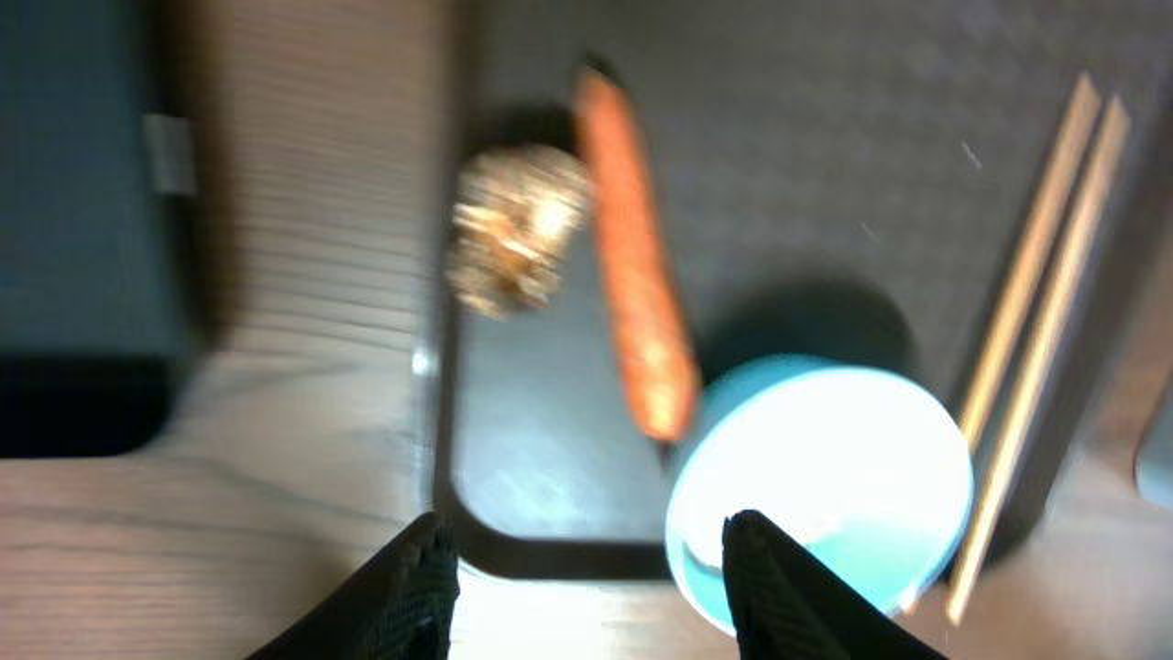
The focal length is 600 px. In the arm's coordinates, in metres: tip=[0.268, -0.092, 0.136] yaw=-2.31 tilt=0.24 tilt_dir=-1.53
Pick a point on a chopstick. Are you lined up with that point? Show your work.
Chopstick: at (1113, 129)
Spot straight below the gripper: (526, 312)
Error right in the image ≈ 0.243 m
Error up in the image ≈ 0.070 m
Image right, in the arm's axes = (cos(yaw), sin(yaw)) = (cos(-2.31), sin(-2.31)) = (-0.674, -0.739)
Image up, in the arm's axes = (-sin(yaw), cos(yaw)) = (0.739, -0.674)
Move = error right · image right + error up · image up = 0.243 · (-0.674, -0.739) + 0.070 · (0.739, -0.674) = (-0.112, -0.227) m
Target = tip + move = (0.268, -0.092) + (-0.112, -0.227) = (0.156, -0.319) m
Distance to move = √((-0.112)² + (-0.227)²) = 0.253 m
Lined up (within 0.02 m)? 0.253 ≥ 0.02, so no
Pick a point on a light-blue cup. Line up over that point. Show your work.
Light-blue cup: at (825, 446)
Spot straight below the gripper: (526, 312)
Error right in the image ≈ 0.134 m
Error up in the image ≈ -0.068 m
Image right, in the arm's axes = (cos(yaw), sin(yaw)) = (cos(-2.31), sin(-2.31)) = (-0.674, -0.739)
Image up, in the arm's axes = (-sin(yaw), cos(yaw)) = (0.739, -0.674)
Move = error right · image right + error up · image up = 0.134 · (-0.674, -0.739) + (-0.068) · (0.739, -0.674) = (-0.141, -0.053) m
Target = tip + move = (0.268, -0.092) + (-0.141, -0.053) = (0.127, -0.145) m
Distance to move = √((-0.141)² + (-0.053)²) = 0.151 m
Lined up already (within 0.02 m)? 0.151 ≥ 0.02, so no
